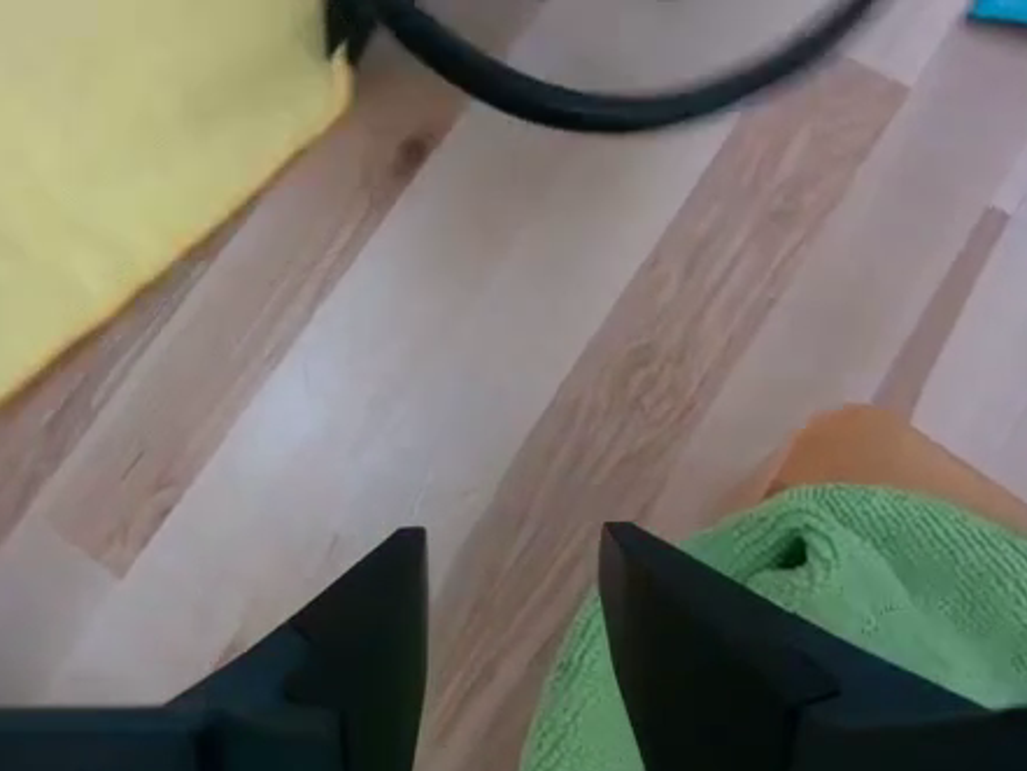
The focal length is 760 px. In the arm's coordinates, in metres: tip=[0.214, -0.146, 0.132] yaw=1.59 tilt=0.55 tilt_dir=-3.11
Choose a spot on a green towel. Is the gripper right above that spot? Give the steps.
Green towel: at (953, 595)
Going straight down, the gripper lands at: (478, 572)
Error right in the picture ~ 0.112 m
Error up in the picture ~ -0.007 m
Picture right, in the arm's axes = (cos(yaw), sin(yaw)) = (cos(1.59), sin(1.59)) = (-0.019, 1.000)
Picture up, in the arm's axes = (-sin(yaw), cos(yaw)) = (-1.000, -0.019)
Move = error right * picture right + error up * picture up = 0.112 * (-0.019, 1.000) + (-0.007) * (-1.000, -0.019) = (0.005, 0.112) m
Target = tip + move = (0.214, -0.146) + (0.005, 0.112) = (0.219, -0.034) m
Distance to move = sqrt(0.005**2 + 0.112**2) = 0.112 m
Lined up (within 0.02 m)? 0.112 >= 0.02, so no
